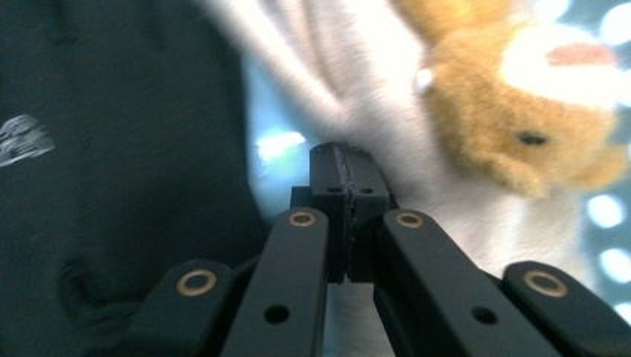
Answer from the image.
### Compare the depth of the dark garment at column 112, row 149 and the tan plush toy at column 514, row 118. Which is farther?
the dark garment

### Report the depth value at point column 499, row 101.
~6.4 centimeters

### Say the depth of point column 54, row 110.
~9.3 centimeters

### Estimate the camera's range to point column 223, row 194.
~9.9 centimeters

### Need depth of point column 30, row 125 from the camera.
~9.3 centimeters

